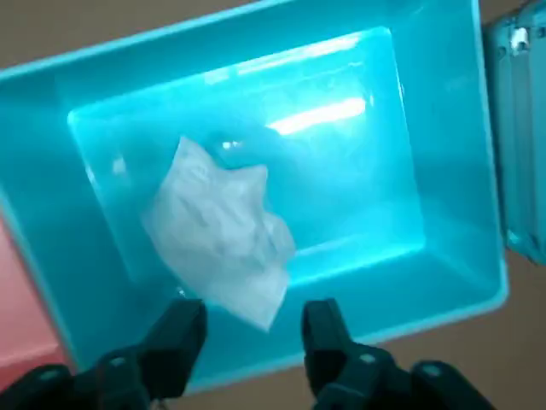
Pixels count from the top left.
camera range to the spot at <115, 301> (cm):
29.8
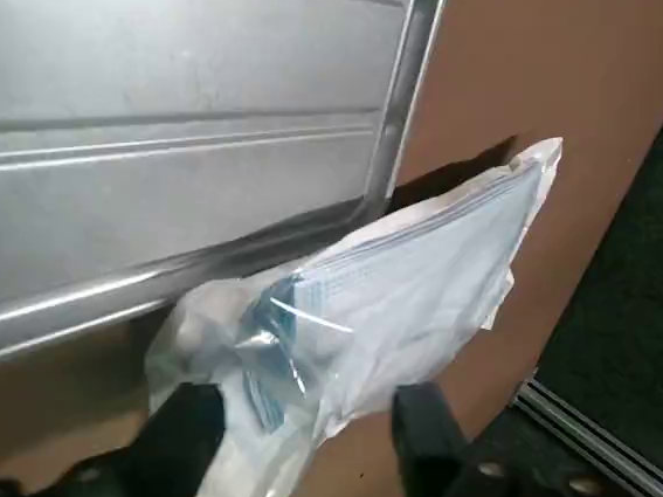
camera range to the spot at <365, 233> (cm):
16.2
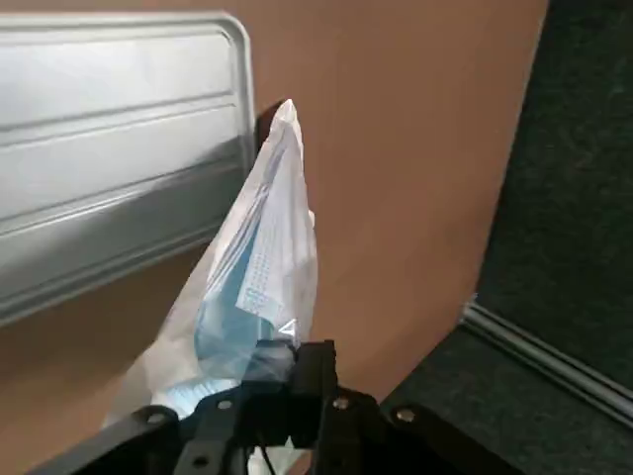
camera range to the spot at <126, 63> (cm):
19.8
